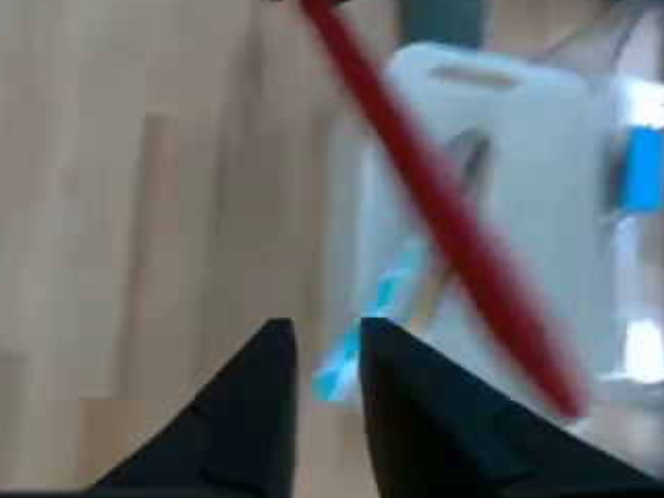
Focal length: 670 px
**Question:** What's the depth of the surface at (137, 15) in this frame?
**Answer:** About 14.5 inches

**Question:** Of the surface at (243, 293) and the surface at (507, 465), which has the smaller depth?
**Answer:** The surface at (507, 465)

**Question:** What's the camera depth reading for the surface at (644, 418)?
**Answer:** About 19.2 inches

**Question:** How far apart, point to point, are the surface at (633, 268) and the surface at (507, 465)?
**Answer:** About 18.8 inches

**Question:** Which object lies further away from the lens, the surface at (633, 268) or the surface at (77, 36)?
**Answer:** The surface at (633, 268)

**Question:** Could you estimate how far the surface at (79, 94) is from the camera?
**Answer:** About 13.8 inches

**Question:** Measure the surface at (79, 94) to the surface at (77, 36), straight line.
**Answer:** About 1.3 inches

